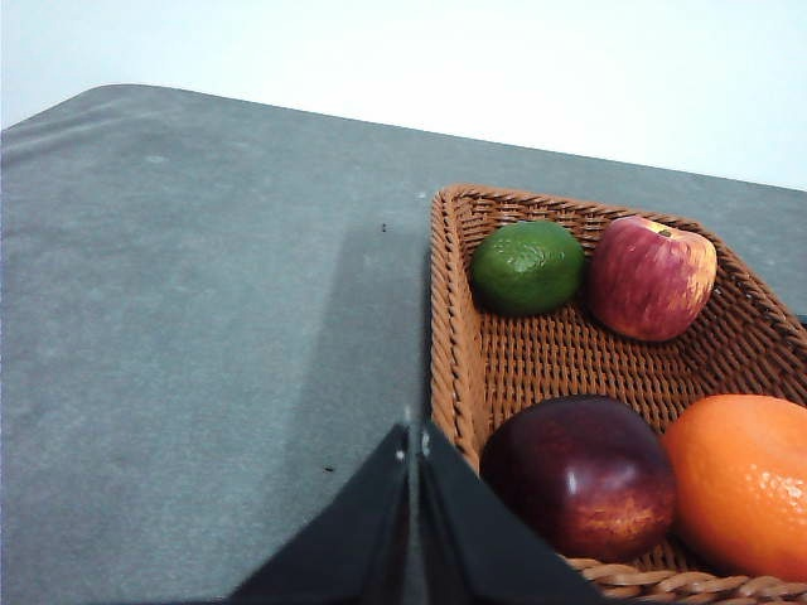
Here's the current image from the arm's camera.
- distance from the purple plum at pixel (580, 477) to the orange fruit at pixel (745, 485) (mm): 62
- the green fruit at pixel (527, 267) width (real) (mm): 70
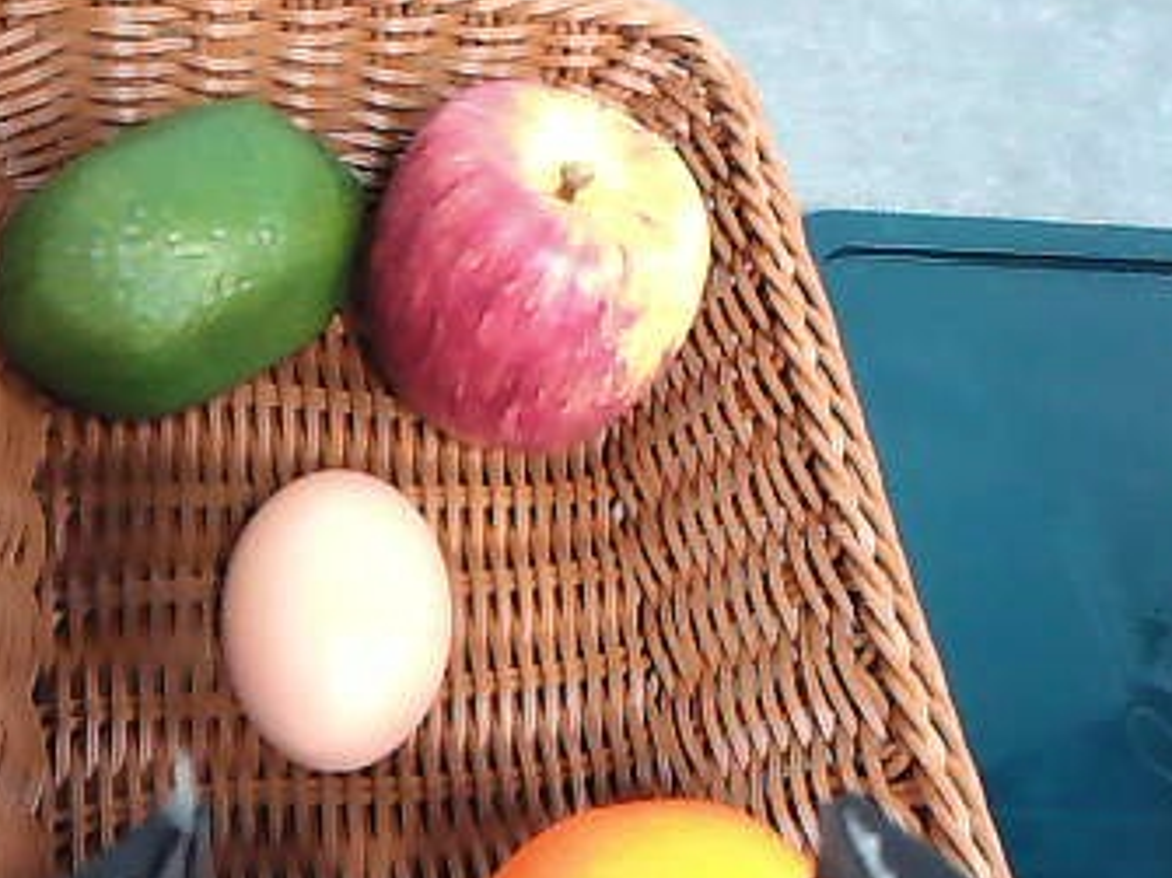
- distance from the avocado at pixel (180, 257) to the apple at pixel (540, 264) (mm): 69
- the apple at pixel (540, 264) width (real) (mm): 68
